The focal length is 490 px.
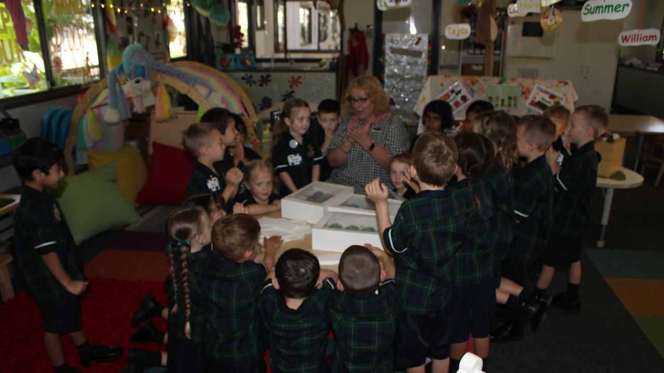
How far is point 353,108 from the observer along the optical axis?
3199 millimetres

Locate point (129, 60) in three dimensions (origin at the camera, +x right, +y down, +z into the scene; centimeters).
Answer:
(-159, -99, 387)

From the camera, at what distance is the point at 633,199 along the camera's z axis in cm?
522

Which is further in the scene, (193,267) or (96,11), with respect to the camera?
(96,11)

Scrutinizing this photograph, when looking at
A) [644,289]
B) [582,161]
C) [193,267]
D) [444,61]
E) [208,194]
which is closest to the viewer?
[193,267]

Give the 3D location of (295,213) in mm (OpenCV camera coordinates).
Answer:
(-193, 145, 2627)

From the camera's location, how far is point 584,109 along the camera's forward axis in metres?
2.98

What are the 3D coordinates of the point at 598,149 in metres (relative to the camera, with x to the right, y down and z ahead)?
(2.14, -0.30, 3.95)

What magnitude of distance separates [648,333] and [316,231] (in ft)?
7.06

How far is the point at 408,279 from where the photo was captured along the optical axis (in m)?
1.96

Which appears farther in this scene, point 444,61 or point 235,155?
point 444,61

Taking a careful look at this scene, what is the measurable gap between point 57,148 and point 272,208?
3.63 ft

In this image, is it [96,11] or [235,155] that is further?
[96,11]

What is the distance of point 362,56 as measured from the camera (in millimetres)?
8289

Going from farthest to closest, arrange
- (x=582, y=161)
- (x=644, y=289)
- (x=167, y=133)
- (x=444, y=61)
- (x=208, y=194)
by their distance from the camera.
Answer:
(x=444, y=61) > (x=167, y=133) > (x=644, y=289) > (x=582, y=161) > (x=208, y=194)

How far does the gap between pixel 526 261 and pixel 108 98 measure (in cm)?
333

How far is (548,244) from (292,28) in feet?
24.8

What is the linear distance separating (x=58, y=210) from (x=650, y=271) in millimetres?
3937

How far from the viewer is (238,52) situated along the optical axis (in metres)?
8.16

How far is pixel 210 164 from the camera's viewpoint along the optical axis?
2.65 meters

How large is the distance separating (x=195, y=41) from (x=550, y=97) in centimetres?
524

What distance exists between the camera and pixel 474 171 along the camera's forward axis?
7.34 ft

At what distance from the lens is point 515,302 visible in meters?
2.80
